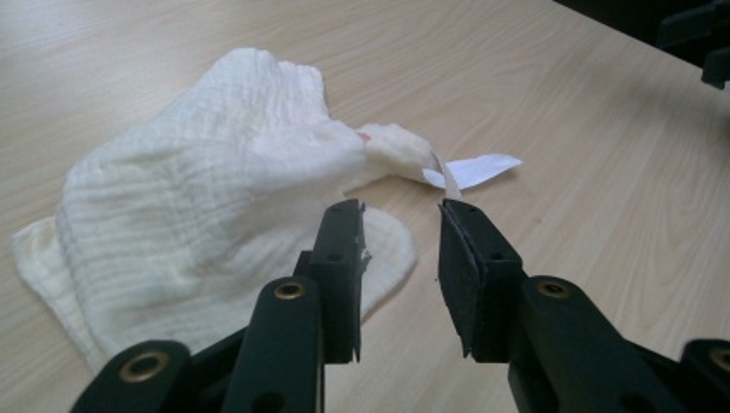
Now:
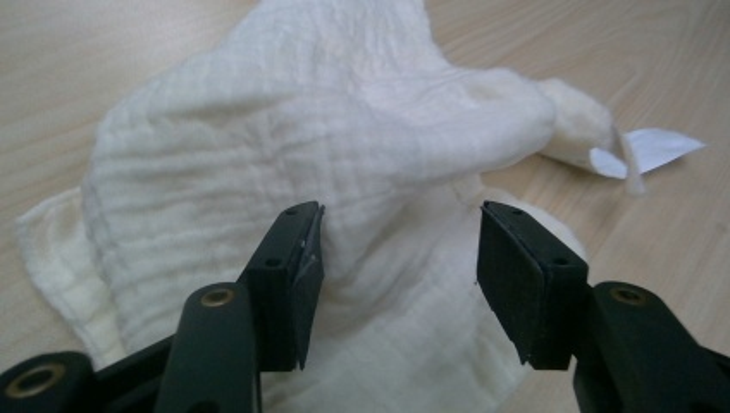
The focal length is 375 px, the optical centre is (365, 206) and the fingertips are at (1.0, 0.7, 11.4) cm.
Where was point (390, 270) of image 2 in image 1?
[261, 252]
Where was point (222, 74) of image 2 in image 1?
[149, 136]
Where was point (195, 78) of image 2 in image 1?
[131, 139]
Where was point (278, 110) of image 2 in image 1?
[182, 156]
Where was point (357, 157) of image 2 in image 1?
[227, 178]
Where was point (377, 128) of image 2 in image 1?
[243, 161]
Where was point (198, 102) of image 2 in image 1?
[132, 153]
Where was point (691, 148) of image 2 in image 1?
[513, 165]
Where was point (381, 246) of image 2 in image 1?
[257, 236]
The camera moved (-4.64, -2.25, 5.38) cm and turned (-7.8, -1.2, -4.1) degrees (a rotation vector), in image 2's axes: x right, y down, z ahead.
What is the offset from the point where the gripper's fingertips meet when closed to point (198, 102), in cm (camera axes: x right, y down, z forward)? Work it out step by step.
Match in image 1: (132, 153)
Lens distortion: small
Without the rotation = (132, 153) rotated by (7.8, 1.2, 4.1) degrees = (142, 84)
Shift in x = 142 − 198 = -56 px
Pixels from centre = 142 − 365 = -223 px
Depth = (focal length × move right − pixels from centre × move ahead) / shift = (375 × (-4.64) − (-223) × 5.38) / (-56) = (-1740 − (-1199.74)) / (-56) = -540.26 / (-56) = 9.6 cm
Right of the camera = (x − centre x) × depth / focal length = (198 − 365) × 9.6 / 375 = -4.3 cm
Down from the camera = (y − centre y) × depth / focal length = (102 − 206) × 9.6 / 375 = -2.7 cm
Offset = (right, down, depth) − fingertips = (-4.3, -2.7, 9.6) − (1.0, 0.7, 11.4) = (-5.3, -3.4, -1.8) cm
If I closed now, would that point be between the fingertips? no
